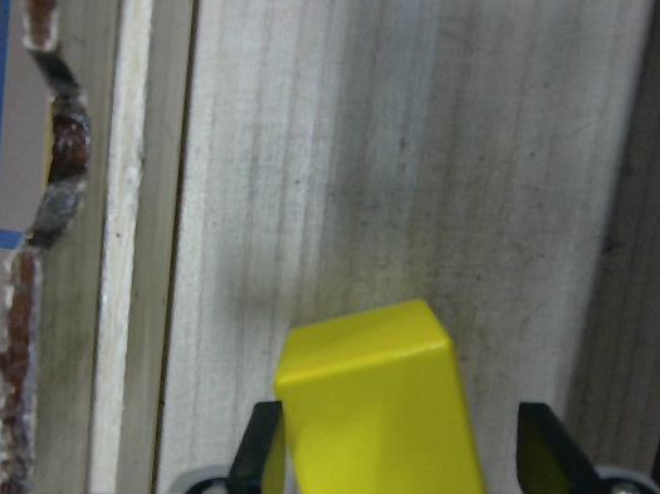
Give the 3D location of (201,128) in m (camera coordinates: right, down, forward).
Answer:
(-0.041, -0.038, 0.189)

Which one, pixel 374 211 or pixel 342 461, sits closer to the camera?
pixel 342 461

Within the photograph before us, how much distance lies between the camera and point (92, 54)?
0.135 metres

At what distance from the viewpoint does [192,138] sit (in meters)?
0.189

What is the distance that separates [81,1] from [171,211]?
7.4 centimetres

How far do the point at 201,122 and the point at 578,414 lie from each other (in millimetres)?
163

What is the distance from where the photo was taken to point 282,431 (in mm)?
148

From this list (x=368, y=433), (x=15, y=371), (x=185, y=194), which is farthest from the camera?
(x=185, y=194)

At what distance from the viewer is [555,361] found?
0.200 meters

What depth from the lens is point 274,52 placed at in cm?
18.6

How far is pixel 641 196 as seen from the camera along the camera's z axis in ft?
0.629

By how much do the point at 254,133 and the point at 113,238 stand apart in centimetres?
5.8

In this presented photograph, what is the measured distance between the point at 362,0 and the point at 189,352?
12.9 cm

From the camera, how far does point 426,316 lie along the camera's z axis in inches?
6.84

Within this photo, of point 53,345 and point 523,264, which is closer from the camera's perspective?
point 53,345

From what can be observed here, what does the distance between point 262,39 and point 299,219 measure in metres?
0.058

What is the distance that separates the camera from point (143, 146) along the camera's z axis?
0.155 m

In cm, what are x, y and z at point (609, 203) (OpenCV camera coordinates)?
(9.3, -1.5, 19.2)

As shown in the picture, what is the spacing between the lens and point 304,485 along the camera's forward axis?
15.5 cm

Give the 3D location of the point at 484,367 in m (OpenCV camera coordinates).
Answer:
(0.053, 0.042, 0.201)

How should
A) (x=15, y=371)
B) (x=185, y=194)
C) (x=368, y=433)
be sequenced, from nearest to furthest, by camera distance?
(x=15, y=371) → (x=368, y=433) → (x=185, y=194)

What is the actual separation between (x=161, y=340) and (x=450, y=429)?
9.9 centimetres
